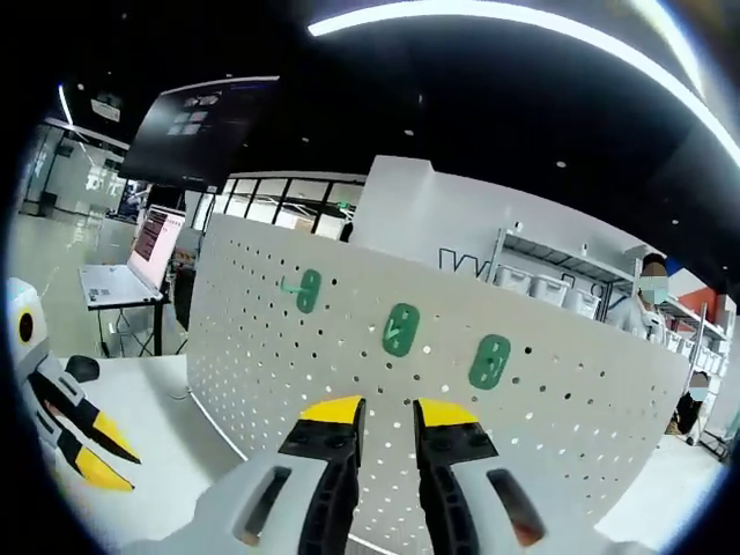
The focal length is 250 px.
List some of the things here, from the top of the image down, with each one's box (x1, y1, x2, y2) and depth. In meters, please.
white pegboard: [187, 215, 688, 553], 0.251 m
metal shelf rack: [486, 228, 641, 321], 2.129 m
white storage bin: [494, 265, 532, 295], 1.880 m
white storage bin: [530, 275, 569, 306], 1.711 m
white storage bin: [563, 289, 601, 319], 1.578 m

